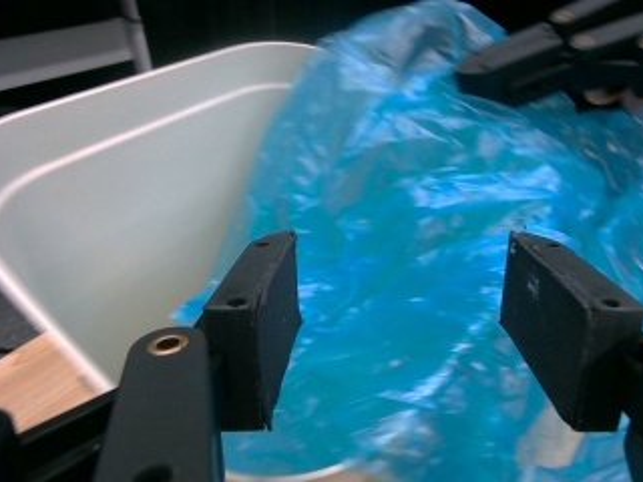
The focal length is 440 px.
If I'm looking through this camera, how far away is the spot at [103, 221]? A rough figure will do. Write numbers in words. Twenty centimetres
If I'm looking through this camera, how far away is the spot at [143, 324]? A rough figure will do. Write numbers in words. Twenty-four centimetres
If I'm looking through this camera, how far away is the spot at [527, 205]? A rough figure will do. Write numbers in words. Fifteen centimetres
